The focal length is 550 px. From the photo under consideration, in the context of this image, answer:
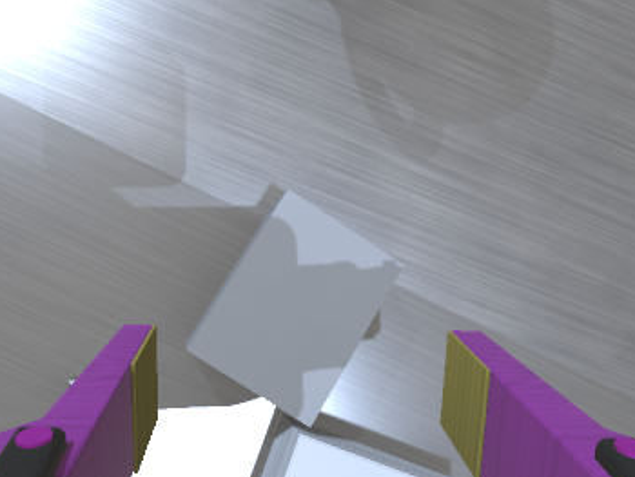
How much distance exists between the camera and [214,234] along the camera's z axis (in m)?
0.198

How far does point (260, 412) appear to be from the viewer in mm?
195

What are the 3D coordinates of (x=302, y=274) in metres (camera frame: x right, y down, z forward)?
(-0.006, 0.012, 0.180)

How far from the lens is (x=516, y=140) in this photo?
0.235m

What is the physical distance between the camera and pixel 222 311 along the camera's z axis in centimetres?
17.3

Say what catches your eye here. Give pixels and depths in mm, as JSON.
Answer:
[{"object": "block", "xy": [294, 307], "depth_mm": 179}]

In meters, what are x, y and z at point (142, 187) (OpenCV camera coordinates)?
(-0.064, -0.018, 0.193)

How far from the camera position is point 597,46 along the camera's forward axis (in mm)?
249

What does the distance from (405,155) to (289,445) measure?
0.386 feet

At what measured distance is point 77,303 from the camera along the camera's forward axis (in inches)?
7.22

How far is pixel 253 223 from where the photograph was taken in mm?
202

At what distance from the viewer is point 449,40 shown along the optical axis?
0.232 m
